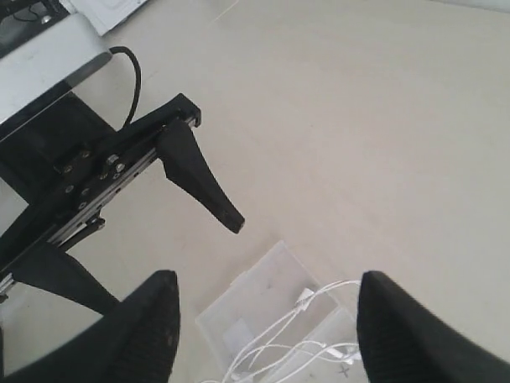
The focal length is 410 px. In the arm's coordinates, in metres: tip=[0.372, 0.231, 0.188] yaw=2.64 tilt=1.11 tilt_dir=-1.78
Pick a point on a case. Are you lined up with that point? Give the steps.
Case: pixel (259, 295)
Where the gripper would land if it went straight down: below the picture
Error right in the picture ≈ -0.130 m
Error up in the picture ≈ 0.115 m
Picture right, in the arm's axes = (cos(yaw), sin(yaw)) = (cos(2.64), sin(2.64)) = (-0.877, 0.481)
Picture up, in the arm's axes = (-sin(yaw), cos(yaw)) = (-0.481, -0.877)
Move = error right · picture right + error up · picture up = -0.130 · (-0.877, 0.481) + 0.115 · (-0.481, -0.877) = (0.059, -0.163) m
Target = tip + move = (0.372, 0.231) + (0.059, -0.163) = (0.431, 0.068) m
Distance to move = √(0.059² + (-0.163)²) = 0.173 m
Lined up (within 0.02 m)? 0.173 ≥ 0.02, so no
